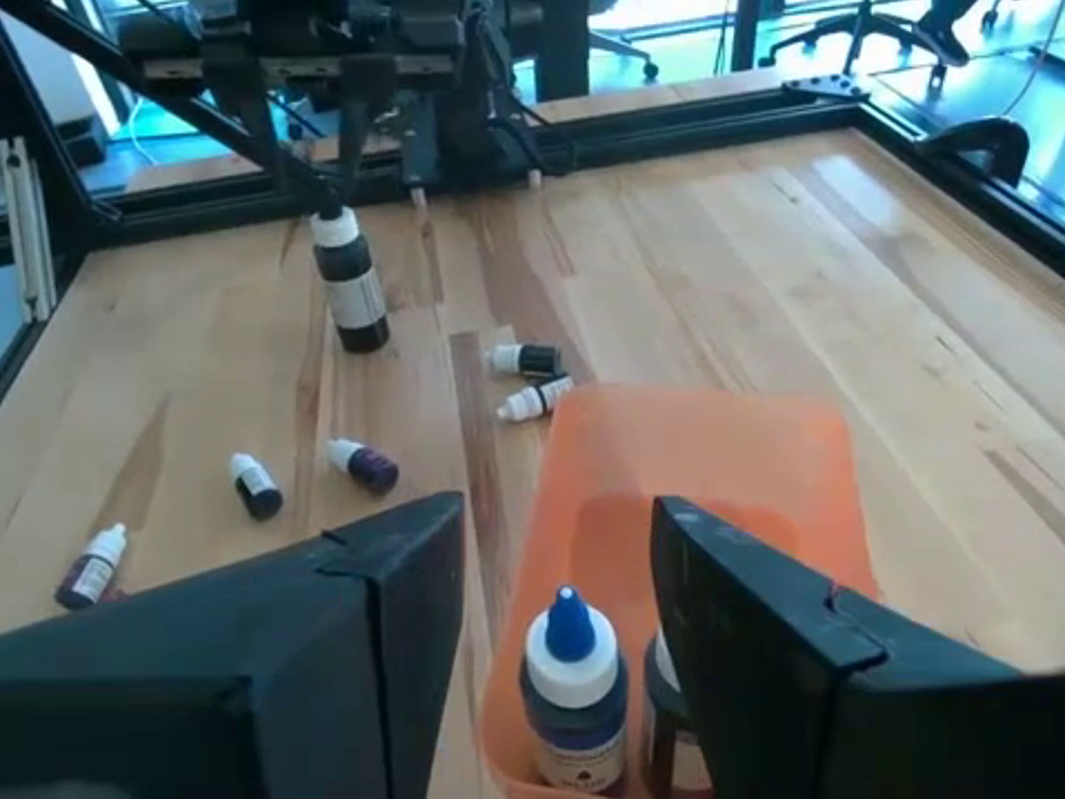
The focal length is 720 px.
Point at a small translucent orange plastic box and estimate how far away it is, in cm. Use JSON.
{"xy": [739, 452], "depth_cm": 33.1}
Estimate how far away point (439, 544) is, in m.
0.088
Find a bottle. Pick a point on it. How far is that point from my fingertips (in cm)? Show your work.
Where the fingertips would meet: pixel (570, 523), depth ≈ 10.9 cm
Bottle: pixel (570, 668), depth ≈ 20.3 cm
Forward = object depth - fingertip depth = 20.3 - 10.9 = 9.4 cm
Right of the fingertips ≈ 0.9 cm
Down from the fingertips ≈ 5.7 cm
Distance = sqrt(forward^2 + right^2 + down^2) = sqrt(9.4^2 + 0.9^2 + 5.7^2) = 11.0 cm
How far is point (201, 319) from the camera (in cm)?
53.6
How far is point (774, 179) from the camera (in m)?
0.606
